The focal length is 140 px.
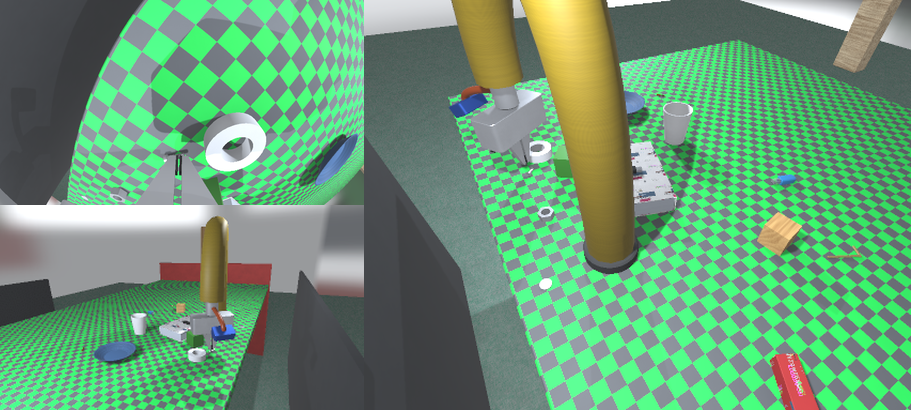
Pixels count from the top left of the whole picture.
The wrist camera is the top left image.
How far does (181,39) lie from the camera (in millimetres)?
101

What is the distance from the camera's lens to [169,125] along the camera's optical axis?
13.2cm

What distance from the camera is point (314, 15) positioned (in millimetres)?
81

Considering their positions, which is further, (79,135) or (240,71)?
(79,135)

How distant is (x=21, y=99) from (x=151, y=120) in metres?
0.39

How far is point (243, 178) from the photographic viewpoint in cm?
16.9

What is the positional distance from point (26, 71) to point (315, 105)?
532 mm

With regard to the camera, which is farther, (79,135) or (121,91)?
(79,135)

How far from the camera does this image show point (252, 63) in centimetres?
10.7

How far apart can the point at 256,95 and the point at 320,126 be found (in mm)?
137

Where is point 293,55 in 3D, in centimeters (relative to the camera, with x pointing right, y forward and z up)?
(10.5, 10.1, 4.4)

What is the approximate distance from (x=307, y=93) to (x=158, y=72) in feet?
0.52

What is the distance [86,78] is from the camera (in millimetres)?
556

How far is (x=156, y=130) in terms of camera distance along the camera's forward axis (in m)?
0.14

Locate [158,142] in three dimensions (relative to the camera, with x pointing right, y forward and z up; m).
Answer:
(-0.024, 0.141, -0.041)

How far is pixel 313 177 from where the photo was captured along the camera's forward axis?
0.633 ft

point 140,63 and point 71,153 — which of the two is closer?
point 140,63
